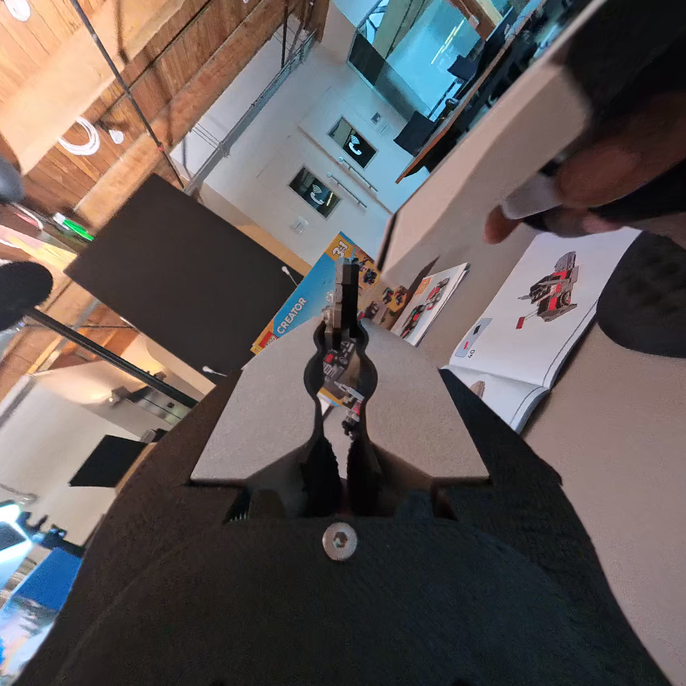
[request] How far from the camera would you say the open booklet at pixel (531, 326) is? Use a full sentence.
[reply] By my estimate, the open booklet at pixel (531, 326) is 26.5cm from the camera.
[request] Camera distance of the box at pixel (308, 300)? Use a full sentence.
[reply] From the lens, the box at pixel (308, 300) is about 50.9cm away.
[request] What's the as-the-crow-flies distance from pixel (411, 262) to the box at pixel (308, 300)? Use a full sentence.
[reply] The Euclidean distance from pixel (411, 262) to the box at pixel (308, 300) measures 43.7cm.
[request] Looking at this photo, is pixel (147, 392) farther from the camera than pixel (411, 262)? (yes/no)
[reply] Yes.
